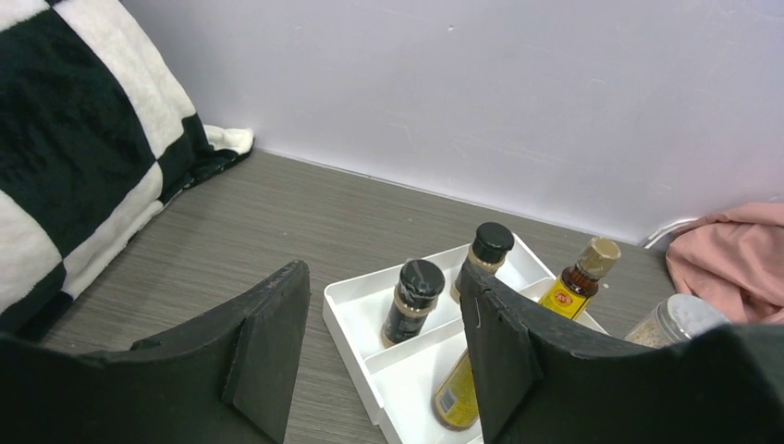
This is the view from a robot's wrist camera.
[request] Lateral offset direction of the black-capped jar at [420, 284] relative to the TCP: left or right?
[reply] right
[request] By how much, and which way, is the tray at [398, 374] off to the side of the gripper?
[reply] right: 1.0 centimetres
